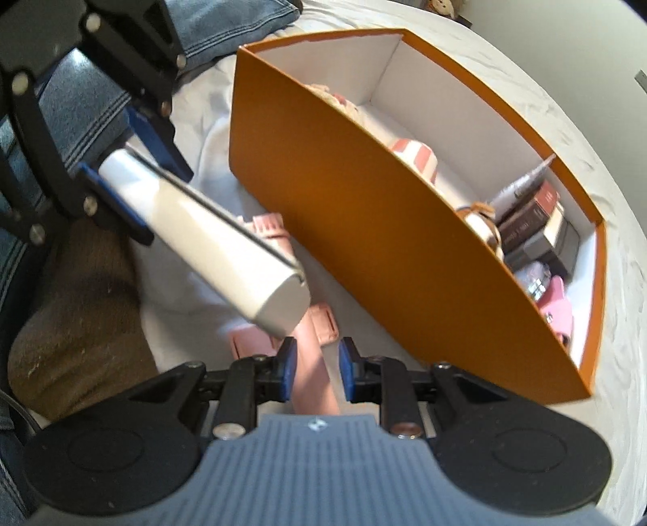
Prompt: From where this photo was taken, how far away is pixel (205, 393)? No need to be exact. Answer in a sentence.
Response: The camera is 0.08 metres from pixel (205, 393).

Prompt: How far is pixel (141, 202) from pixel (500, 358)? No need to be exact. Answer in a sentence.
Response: I'd say 0.19 metres.

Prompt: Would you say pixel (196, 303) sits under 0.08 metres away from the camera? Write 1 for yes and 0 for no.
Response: 0

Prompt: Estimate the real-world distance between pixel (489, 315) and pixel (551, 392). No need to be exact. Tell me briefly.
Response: Somewhere around 0.07 metres.

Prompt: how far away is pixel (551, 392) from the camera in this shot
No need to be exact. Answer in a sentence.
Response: It's about 0.12 metres away.

